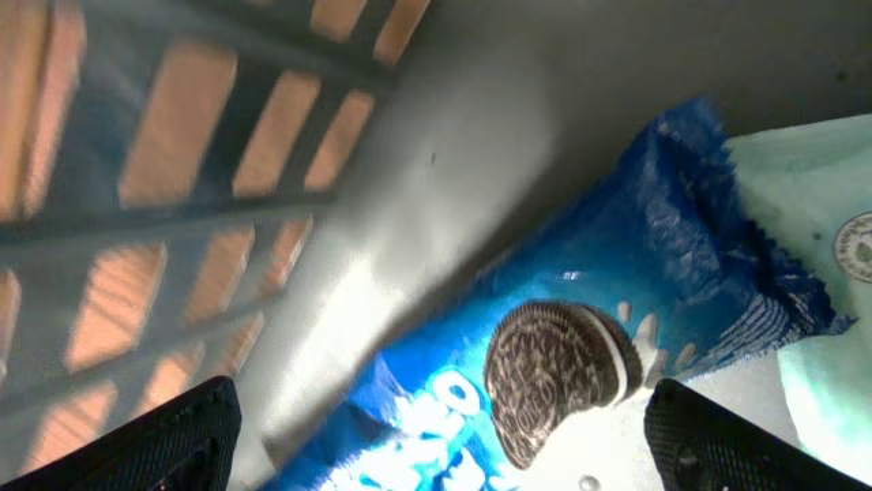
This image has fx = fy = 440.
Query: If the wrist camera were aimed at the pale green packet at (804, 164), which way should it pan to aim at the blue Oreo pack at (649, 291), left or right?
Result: left
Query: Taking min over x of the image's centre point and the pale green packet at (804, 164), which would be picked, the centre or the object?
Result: the centre
